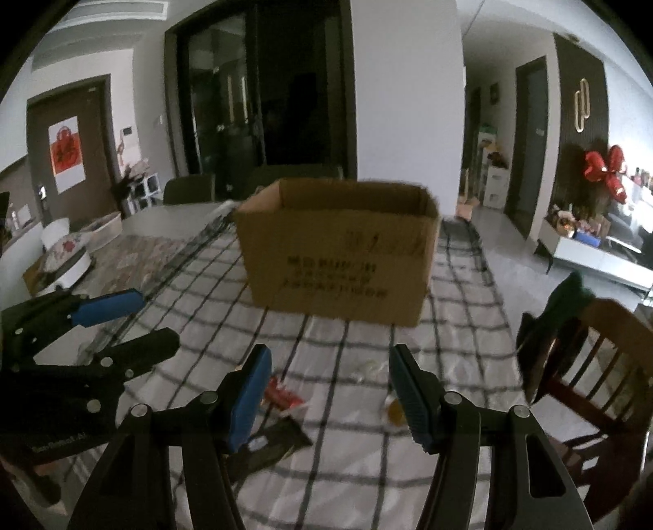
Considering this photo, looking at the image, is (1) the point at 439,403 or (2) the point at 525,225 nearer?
(1) the point at 439,403

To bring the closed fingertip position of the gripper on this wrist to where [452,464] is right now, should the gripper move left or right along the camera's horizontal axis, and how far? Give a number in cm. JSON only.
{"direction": "right", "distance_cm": 3.1}

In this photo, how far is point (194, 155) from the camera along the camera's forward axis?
66.21 inches

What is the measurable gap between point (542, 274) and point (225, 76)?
9.701 ft

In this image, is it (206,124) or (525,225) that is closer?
(206,124)

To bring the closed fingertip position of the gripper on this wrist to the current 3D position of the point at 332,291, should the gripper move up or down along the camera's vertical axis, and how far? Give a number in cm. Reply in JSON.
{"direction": "up", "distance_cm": 2.4}

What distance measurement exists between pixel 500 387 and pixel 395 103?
1369 millimetres

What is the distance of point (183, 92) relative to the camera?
53.12 inches

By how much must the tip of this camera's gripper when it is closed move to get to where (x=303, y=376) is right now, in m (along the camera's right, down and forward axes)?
(-0.031, 0.069, 0.133)

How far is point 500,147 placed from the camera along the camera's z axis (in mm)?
2636

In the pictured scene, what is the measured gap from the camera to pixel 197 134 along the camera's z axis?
1583 millimetres

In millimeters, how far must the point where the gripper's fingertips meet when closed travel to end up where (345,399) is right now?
137

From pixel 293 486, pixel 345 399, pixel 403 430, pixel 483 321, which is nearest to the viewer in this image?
pixel 293 486

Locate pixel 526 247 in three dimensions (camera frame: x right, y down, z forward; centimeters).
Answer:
(197.5, -34.1, 196.2)

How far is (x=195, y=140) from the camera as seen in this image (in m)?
1.60

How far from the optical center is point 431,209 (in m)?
0.27

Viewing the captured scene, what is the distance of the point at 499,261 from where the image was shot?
177.4cm

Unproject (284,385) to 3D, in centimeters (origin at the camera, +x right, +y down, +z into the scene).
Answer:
(-5.0, 11.3, 25.3)

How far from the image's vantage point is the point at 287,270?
301mm

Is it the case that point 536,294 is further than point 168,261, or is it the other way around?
point 536,294

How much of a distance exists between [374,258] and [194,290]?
1.062 ft

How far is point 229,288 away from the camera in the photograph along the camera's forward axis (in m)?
0.40

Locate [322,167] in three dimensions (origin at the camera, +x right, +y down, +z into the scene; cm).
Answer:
(-2.6, -36.8, 76.0)

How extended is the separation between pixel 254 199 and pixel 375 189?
175mm

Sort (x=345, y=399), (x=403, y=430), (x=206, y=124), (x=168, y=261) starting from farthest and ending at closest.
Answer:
(x=206, y=124)
(x=168, y=261)
(x=345, y=399)
(x=403, y=430)

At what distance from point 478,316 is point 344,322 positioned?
0.20m

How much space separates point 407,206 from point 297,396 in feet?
0.98
